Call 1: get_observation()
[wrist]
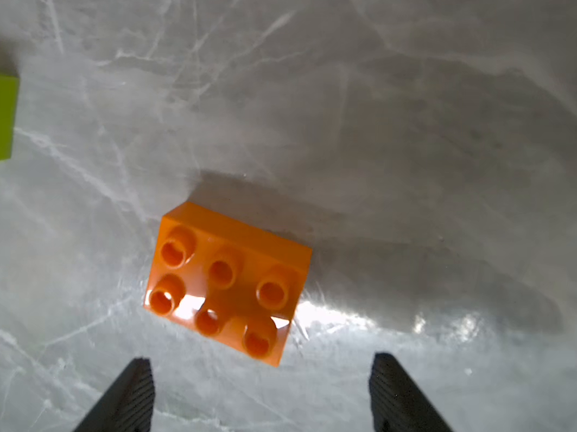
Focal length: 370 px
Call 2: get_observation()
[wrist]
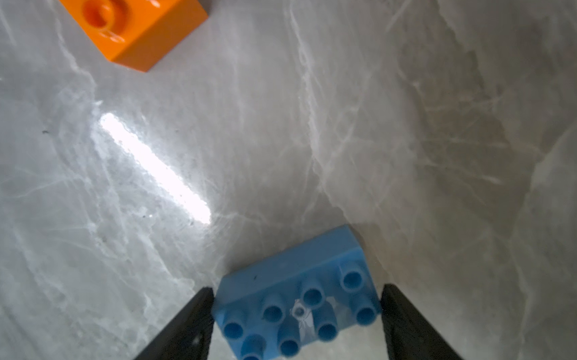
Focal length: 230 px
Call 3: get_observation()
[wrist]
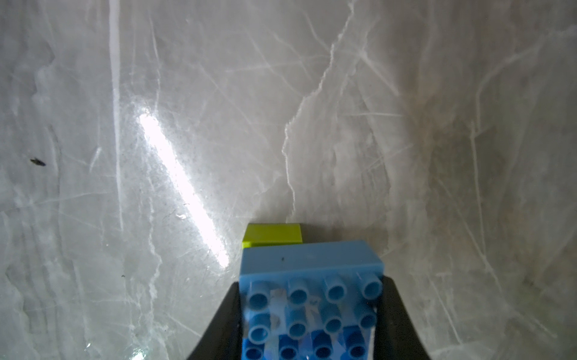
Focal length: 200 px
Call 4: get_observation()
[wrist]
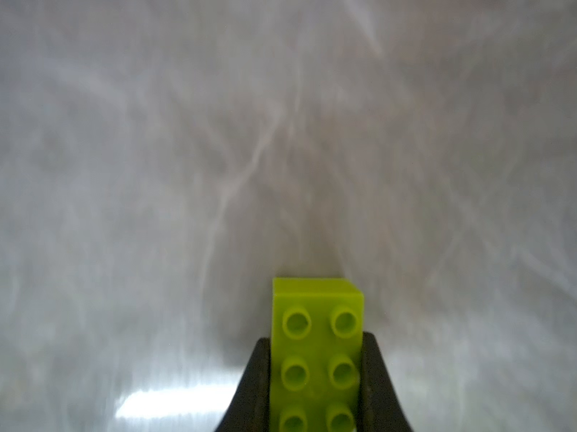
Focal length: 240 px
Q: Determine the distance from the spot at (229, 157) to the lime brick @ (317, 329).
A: roughly 69 mm
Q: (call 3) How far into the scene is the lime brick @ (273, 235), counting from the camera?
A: Roughly 111 mm from the viewpoint.
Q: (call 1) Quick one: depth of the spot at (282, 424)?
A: 149 mm or so.
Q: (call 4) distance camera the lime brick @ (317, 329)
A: 79 mm from the camera.
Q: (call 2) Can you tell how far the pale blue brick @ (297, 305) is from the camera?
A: Looks like 90 mm.
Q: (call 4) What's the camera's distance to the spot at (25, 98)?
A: Maybe 94 mm.
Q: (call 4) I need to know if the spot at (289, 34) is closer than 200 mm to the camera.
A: Yes.
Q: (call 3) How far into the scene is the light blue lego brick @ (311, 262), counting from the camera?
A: 88 mm, roughly.
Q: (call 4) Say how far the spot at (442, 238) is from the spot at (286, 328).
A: Just about 82 mm.
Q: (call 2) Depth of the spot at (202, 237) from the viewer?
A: Estimated at 104 mm.
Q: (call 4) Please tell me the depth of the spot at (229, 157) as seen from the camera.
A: Looks like 100 mm.
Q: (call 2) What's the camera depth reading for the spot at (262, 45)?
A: Approximately 86 mm.
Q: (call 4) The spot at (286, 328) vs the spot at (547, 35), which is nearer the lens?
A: The spot at (286, 328) is nearer the lens.
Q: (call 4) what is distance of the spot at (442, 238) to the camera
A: 109 mm from the camera.
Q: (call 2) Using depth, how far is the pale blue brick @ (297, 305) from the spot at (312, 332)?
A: 13 mm or so.
